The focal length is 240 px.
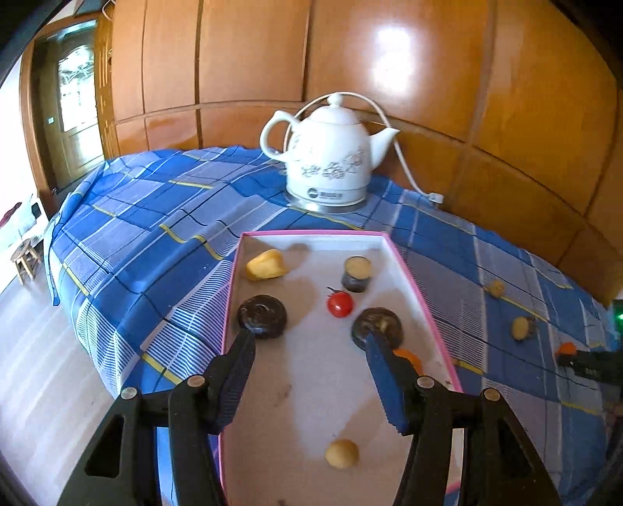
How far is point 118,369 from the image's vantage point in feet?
0.516

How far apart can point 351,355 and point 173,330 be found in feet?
0.582

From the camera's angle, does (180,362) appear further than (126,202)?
No

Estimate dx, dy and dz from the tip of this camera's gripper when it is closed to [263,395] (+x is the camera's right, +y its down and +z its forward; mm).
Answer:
(-38, 66, 43)

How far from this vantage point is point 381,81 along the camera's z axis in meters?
0.365

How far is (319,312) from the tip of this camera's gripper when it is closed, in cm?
11.0

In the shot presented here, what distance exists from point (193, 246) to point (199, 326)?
12.2 centimetres

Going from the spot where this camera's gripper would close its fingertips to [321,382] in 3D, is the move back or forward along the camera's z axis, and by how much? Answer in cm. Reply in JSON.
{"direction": "forward", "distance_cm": 5.6}

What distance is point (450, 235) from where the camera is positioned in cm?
38.4

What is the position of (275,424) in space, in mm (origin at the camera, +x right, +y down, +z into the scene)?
(-27, 118, 157)

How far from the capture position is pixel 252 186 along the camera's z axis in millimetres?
432

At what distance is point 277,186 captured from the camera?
1.467 feet

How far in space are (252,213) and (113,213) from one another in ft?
1.083

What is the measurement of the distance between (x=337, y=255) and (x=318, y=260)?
2.7 cm

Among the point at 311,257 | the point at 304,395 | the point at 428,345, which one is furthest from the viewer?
the point at 311,257

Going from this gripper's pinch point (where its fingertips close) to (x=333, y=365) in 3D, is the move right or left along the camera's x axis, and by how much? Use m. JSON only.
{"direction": "right", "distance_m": 0.021}

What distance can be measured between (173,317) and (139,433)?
0.646 ft

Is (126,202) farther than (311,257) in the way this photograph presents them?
Yes

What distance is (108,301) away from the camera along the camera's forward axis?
21.2cm

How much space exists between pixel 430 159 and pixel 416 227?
192 mm

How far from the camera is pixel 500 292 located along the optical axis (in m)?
0.272

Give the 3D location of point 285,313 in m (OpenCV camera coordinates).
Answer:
(-0.022, 0.038, 0.213)

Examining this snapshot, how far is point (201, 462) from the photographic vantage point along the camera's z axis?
40 millimetres

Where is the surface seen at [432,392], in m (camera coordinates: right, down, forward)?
(0.042, 0.041, 0.066)

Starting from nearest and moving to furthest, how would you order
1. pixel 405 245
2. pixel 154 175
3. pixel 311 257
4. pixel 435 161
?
1. pixel 311 257
2. pixel 405 245
3. pixel 435 161
4. pixel 154 175

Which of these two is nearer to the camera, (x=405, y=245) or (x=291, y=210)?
(x=405, y=245)

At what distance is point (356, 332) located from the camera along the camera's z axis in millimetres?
205
